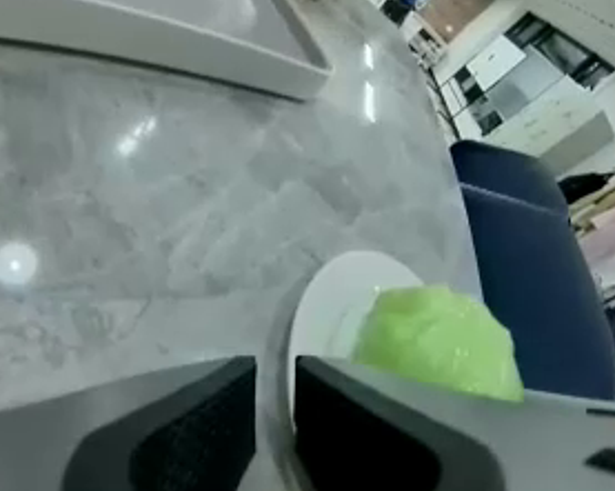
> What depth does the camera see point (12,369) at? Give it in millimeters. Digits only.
80
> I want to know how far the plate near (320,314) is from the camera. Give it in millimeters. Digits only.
170
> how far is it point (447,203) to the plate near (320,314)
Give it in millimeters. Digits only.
268
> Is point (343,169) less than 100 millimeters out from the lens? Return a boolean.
false
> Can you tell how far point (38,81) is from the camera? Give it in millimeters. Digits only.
116
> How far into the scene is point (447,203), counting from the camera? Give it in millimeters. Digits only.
374
